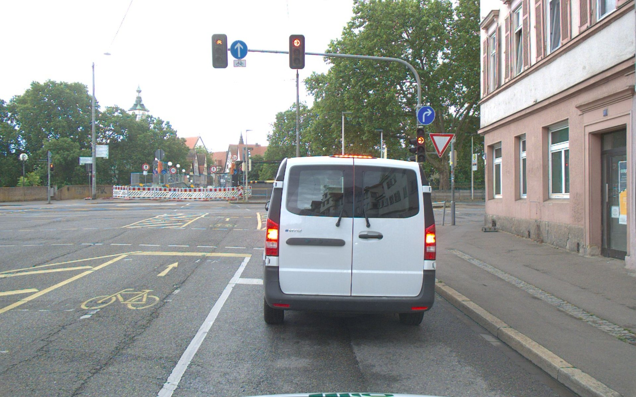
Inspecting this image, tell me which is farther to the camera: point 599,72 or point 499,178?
point 499,178

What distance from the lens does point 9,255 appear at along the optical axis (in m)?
11.5

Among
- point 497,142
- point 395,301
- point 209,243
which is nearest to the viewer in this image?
point 395,301

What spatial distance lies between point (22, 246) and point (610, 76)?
1365cm

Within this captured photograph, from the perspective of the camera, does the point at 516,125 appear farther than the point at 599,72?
Yes

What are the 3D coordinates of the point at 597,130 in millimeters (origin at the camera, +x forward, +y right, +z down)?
(11222, 5763, -1291)

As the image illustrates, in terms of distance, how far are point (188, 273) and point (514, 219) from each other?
34.9 ft

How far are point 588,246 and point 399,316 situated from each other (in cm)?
721

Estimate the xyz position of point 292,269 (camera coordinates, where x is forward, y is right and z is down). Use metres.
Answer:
(5.41, -0.31, 0.71)

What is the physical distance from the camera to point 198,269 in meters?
9.99

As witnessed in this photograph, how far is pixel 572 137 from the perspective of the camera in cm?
1234

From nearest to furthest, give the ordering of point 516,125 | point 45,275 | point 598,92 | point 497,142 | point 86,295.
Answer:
1. point 86,295
2. point 45,275
3. point 598,92
4. point 516,125
5. point 497,142

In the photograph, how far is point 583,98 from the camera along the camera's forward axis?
11.8 m

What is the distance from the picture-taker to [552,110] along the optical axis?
530 inches

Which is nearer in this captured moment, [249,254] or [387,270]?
[387,270]

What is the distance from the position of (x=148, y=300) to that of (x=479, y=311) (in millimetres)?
4360

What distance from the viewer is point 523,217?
1565 centimetres

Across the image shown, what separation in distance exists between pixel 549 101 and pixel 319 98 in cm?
3229

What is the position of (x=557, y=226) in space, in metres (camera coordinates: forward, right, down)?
(13.18, 5.78, 0.73)

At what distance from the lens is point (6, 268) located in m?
9.60

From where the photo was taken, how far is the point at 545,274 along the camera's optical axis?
951 centimetres

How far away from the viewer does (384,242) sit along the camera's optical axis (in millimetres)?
5441

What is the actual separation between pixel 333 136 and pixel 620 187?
34.5 metres
